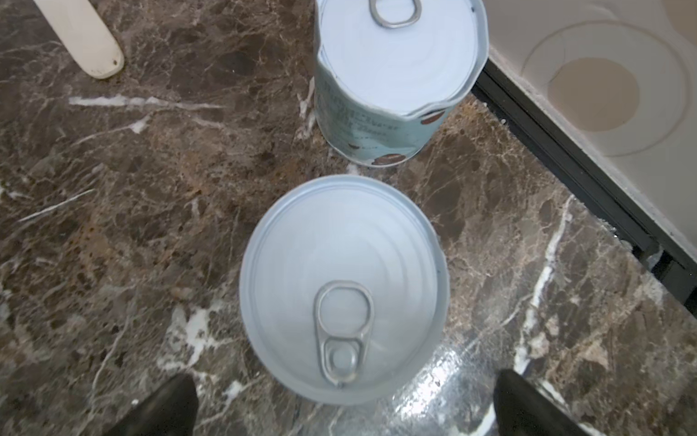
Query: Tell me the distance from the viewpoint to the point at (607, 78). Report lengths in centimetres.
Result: I'd say 20.9 cm.
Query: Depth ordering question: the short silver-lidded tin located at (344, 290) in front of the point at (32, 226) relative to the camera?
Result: Yes.
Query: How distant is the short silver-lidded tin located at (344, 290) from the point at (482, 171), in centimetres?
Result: roughly 12.4 cm
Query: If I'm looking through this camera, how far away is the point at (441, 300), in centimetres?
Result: That's 11.1 cm.
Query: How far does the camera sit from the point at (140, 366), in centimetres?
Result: I'd estimate 15.7 cm.
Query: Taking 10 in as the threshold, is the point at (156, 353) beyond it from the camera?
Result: No.
